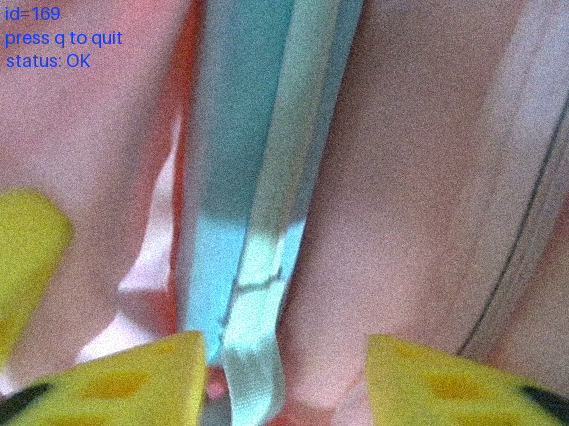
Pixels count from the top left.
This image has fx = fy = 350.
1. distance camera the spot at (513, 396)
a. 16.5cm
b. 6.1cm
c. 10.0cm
b.
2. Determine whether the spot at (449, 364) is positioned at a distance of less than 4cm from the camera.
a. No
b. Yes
a.
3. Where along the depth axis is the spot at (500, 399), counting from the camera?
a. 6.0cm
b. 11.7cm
a.
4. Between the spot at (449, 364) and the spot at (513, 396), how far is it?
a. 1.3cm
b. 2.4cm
a.
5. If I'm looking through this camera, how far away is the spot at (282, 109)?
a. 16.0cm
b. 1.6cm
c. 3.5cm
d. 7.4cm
d.
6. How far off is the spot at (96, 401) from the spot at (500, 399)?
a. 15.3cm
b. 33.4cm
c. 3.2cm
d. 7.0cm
d.
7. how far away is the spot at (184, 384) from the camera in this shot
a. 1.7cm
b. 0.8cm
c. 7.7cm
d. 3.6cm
c.
